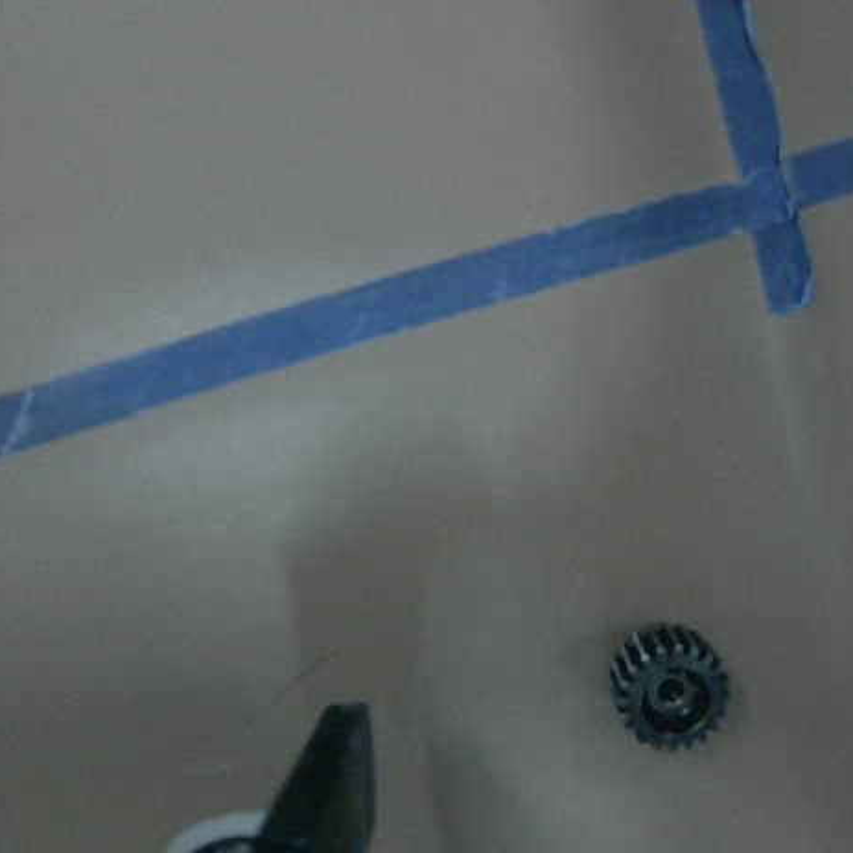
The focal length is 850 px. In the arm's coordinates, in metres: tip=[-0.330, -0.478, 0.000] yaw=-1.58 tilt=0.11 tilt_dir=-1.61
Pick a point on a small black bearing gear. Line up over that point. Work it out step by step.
Small black bearing gear: pixel (669, 688)
Spot straight below the gripper: (617, 707)
Gap right in the image ~ 0.010 m
Gap up in the image ~ 0.003 m
Image right, in the arm's axes = (cos(yaw), sin(yaw)) = (cos(-1.58), sin(-1.58)) = (-0.009, -1.000)
Image up, in the arm's axes = (-sin(yaw), cos(yaw)) = (1.000, -0.009)
Move = gap right * image right + gap up * image up = 0.010 * (-0.009, -1.000) + 0.003 * (1.000, -0.009) = (0.003, -0.010) m
Goal = tip + move = (-0.330, -0.478) + (0.003, -0.010) = (-0.327, -0.488) m
Length of the move = sqrt(0.003**2 + (-0.010)**2) = 0.010 m
Already lined up (within 0.02 m)? 0.010 < 0.02, so yes
